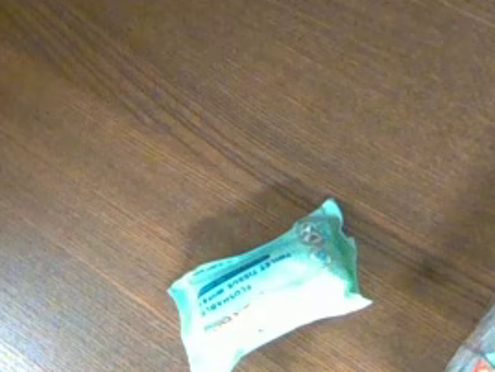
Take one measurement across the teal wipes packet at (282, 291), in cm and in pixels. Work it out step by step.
Real size ≈ 11.2 cm
Endpoints: (184, 342), (355, 254)
Apparent size = √((355 - 184)² + (342 - 254)²) = 192 px
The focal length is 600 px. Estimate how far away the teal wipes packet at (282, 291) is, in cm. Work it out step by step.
Depth = focal length · real size / apparent size = 600 · 11.2 / 192 = 35.0 cm
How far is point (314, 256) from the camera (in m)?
0.343
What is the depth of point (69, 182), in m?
0.429
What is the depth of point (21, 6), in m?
0.479
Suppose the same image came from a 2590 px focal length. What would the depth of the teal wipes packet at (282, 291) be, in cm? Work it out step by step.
Depth = focal length · real size / apparent size = 2590 · 11.2 / 192 = 151.1 cm
